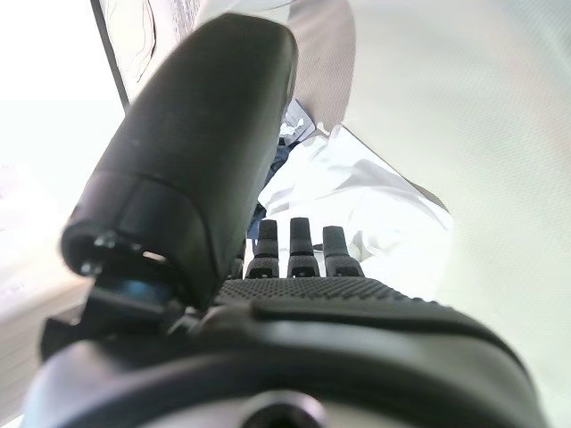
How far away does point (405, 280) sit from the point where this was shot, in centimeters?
35.3 centimeters

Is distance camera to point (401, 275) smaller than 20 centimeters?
No

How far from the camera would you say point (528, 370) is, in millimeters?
305 millimeters

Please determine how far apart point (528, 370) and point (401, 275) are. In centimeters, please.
16.8 centimeters

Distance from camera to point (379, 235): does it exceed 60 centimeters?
No

